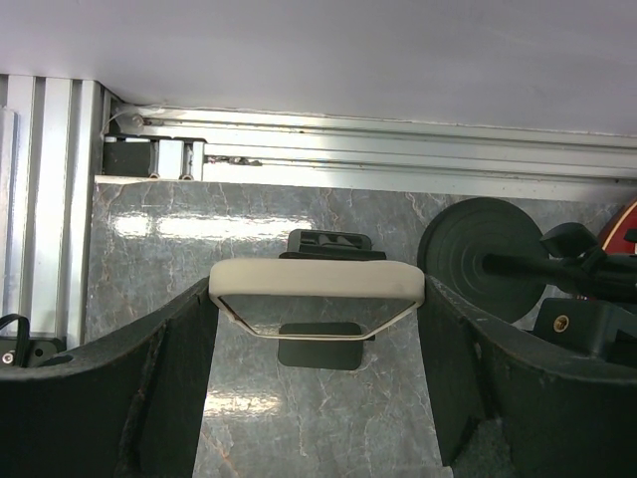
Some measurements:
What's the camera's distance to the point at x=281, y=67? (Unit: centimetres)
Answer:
28.7 centimetres
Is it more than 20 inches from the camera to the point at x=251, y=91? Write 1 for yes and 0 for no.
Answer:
0
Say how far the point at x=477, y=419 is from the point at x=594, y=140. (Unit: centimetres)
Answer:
39.7 centimetres
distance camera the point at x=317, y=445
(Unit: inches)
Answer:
13.0 inches
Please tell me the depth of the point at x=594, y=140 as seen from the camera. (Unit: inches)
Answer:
15.0 inches
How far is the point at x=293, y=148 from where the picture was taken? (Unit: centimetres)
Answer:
36.6 centimetres
